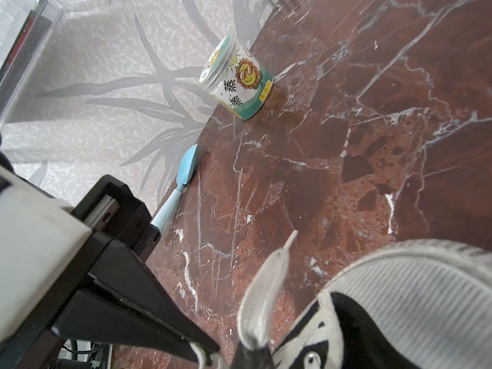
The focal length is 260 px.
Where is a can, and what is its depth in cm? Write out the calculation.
Position in the image: (236, 80)
Opposite edges: (219, 100), (254, 57)
Size in the image = √((254 − 219)² + (100 − 57)²) = 55 px
Real size ≈ 7.7 cm
Distance from the camera = focal length × real size / size in the image = 260 × 7.7 / 55 = 36.4 cm
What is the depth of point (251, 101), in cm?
38.6
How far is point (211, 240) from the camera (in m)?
0.34
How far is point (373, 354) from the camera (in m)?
0.10
